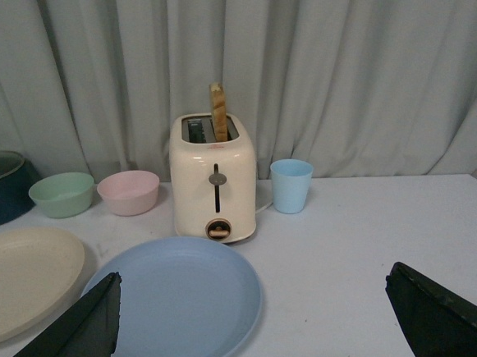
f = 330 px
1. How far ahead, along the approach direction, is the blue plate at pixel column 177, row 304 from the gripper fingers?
roughly 22.4 centimetres
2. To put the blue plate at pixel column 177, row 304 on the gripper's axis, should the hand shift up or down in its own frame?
down
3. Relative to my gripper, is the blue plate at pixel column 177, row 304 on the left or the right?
left
